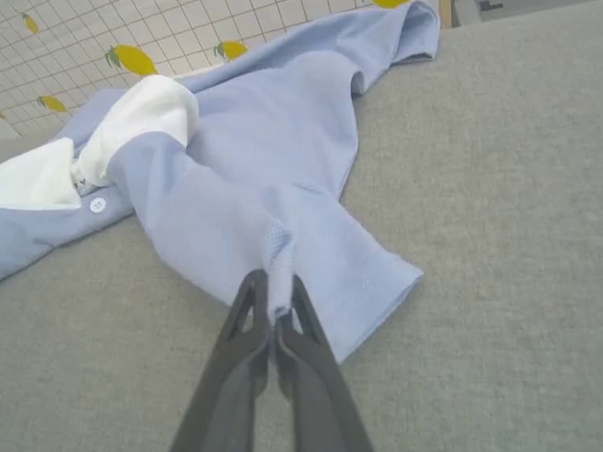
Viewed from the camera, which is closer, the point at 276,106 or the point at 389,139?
the point at 389,139

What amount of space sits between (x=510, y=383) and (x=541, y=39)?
0.24 m

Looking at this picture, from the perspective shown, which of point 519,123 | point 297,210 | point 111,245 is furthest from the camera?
point 111,245

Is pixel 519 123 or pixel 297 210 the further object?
pixel 519 123

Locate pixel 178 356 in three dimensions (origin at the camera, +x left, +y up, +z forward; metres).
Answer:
(0.064, -0.068, 0.196)

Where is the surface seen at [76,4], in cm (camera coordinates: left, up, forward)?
(49.6, 49.3, 82.9)

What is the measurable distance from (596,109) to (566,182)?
5.7 centimetres

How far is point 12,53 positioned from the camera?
0.95 m

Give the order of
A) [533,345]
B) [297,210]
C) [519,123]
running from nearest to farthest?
[533,345] → [297,210] → [519,123]

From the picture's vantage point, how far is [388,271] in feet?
0.57

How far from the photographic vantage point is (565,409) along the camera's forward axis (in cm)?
14.2

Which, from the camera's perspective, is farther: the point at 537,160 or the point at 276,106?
the point at 276,106

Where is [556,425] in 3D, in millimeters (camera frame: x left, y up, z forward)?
(-88, -69, 140)

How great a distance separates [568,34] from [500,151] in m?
0.12

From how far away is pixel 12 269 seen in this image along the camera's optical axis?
278 millimetres

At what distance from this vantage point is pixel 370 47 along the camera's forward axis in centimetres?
31.1

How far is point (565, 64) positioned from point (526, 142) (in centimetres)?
7.5

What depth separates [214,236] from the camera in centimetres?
16.8

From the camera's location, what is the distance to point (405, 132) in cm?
25.2

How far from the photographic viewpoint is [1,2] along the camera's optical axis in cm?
84.0

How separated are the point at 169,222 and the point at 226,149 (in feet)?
0.27

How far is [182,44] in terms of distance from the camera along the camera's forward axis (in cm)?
88.4

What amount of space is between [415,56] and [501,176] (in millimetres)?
136
